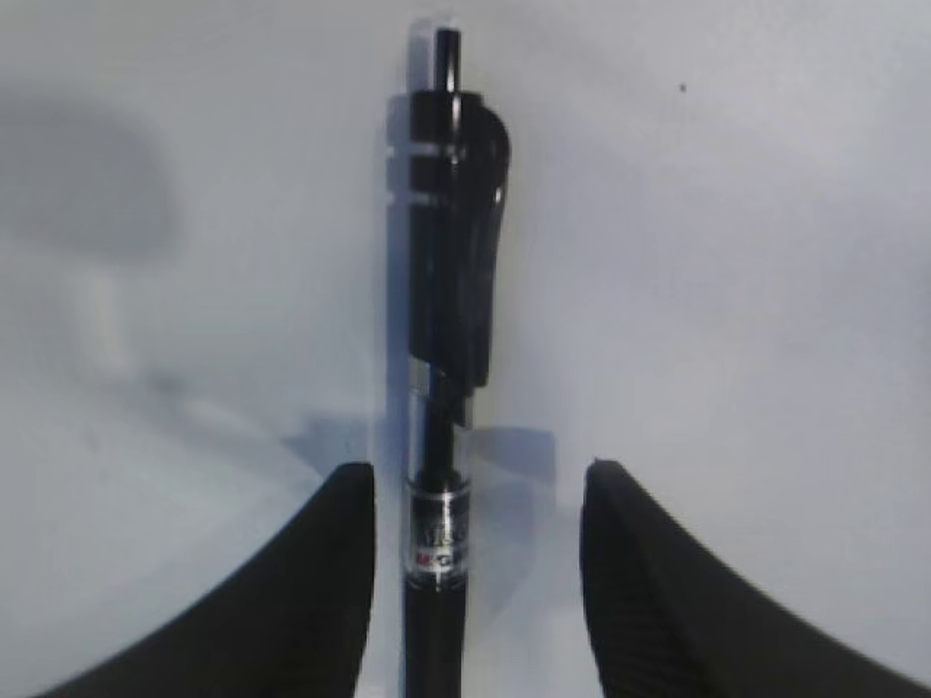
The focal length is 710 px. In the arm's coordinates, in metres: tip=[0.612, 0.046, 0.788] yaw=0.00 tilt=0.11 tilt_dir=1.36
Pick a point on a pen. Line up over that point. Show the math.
Pen: at (460, 159)
Spot straight below the gripper: (479, 498)
Error right in the image ≈ -0.004 m
Error up in the image ≈ 0.058 m
Image right, in the arm's axes = (cos(yaw), sin(yaw)) = (cos(0.00), sin(0.00)) = (1.000, 0.000)
Image up, in the arm's axes = (-sin(yaw), cos(yaw)) = (0.000, 1.000)
Move = error right × image right + error up × image up = -0.004 × (1.000, 0.000) + 0.058 × (0.000, 1.000) = (-0.004, 0.058) m
Target = tip + move = (0.612, 0.046) + (-0.004, 0.058) = (0.608, 0.104) m
Length of the move = √((-0.004)² + 0.058²) = 0.058 m
Lined up to begin with (within 0.02 m)? 0.058 ≥ 0.02, so no
